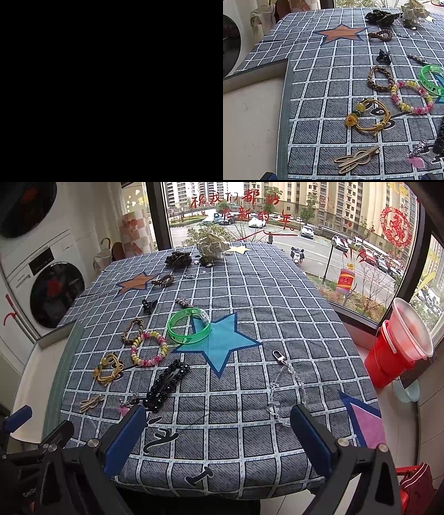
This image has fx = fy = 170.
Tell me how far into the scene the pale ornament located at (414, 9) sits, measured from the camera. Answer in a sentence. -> I'd say 45.1 centimeters.
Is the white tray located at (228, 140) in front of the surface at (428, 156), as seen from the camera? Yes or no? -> No.
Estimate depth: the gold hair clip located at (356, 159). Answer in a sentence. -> I'd estimate 18.2 centimeters.
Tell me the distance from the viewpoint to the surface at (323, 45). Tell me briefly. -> Depth: 41.6 centimeters.
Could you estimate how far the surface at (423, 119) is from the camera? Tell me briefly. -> Looks like 21.5 centimeters.
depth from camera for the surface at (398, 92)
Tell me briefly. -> About 26.1 centimeters from the camera.
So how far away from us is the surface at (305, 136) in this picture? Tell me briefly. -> Approximately 22.0 centimeters.
